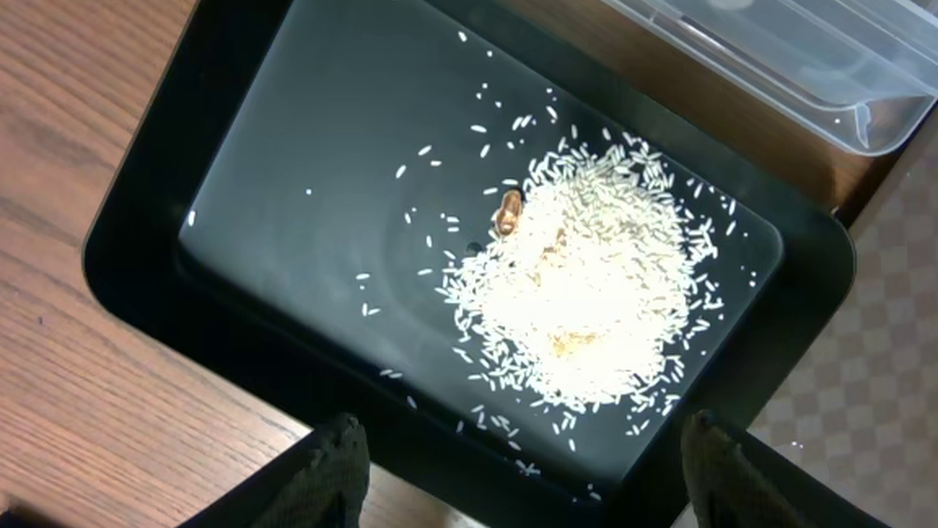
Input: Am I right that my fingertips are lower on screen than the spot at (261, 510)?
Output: No.
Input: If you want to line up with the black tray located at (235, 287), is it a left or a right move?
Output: Left, I think.
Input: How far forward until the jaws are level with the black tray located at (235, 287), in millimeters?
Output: 149 mm more.
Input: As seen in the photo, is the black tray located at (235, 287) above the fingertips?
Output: Yes.
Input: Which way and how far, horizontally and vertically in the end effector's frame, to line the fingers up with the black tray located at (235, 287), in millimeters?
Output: Shift 137 mm to the left and 54 mm down.
